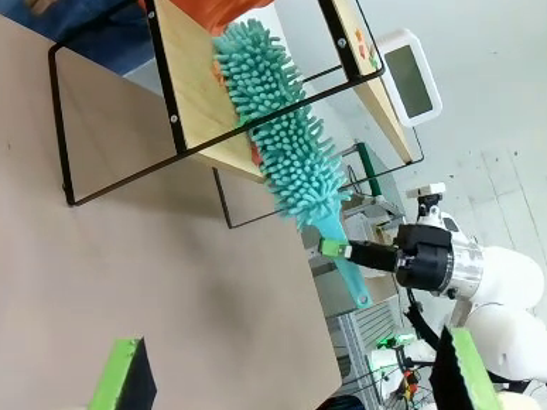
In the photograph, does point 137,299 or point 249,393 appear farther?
point 249,393

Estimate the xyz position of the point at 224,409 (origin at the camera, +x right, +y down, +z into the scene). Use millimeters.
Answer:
(-69, 281, 663)

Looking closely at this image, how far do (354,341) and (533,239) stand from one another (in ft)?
7.455

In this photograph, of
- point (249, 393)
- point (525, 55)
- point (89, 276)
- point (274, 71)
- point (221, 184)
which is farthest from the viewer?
point (525, 55)

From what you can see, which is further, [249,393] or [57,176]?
[249,393]

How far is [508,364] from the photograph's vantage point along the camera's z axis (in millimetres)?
576

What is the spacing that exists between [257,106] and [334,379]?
733mm

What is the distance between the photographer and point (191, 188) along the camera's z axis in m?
0.822

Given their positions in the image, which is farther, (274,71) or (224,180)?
(224,180)

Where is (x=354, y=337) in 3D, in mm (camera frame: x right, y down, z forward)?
(385, 632, 2362)

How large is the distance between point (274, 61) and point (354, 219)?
190.1cm

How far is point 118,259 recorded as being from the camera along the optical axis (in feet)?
1.910

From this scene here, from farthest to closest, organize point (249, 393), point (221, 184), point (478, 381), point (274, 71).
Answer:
point (221, 184) → point (249, 393) → point (274, 71) → point (478, 381)

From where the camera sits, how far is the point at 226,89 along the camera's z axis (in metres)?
0.635

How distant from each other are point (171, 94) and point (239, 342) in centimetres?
43.5

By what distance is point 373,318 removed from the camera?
106.37 inches

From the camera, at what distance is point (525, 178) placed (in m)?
3.844

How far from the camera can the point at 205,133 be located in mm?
533

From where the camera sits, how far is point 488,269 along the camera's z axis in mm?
672

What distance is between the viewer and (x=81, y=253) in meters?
0.526

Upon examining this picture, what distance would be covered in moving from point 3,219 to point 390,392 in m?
2.163

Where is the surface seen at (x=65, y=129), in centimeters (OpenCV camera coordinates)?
(-24.7, -9.1, 57.1)

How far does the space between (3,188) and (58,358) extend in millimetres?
171
